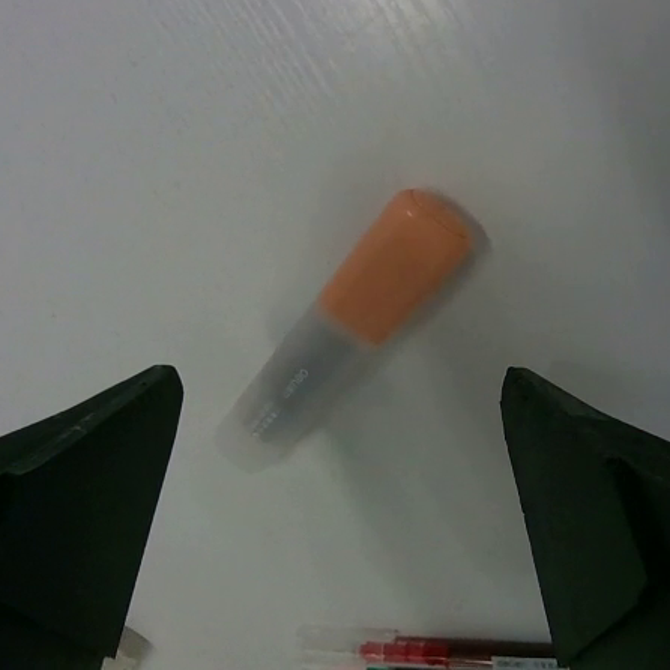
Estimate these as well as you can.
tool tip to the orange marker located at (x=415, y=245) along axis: 1.1 in.
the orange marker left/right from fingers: 0.8 in to the right.
